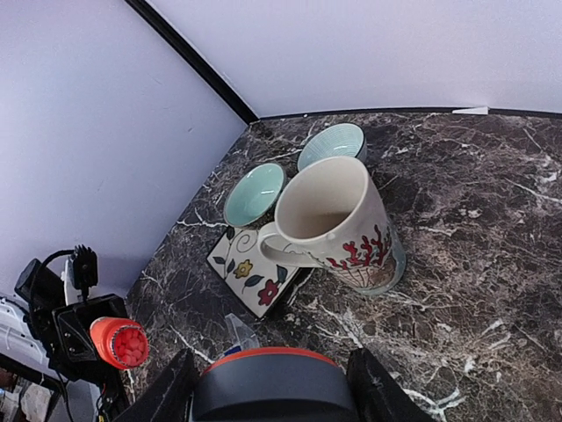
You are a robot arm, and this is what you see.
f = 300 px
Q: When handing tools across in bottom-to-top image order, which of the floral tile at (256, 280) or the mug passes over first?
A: the floral tile
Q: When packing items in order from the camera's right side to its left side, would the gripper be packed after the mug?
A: yes
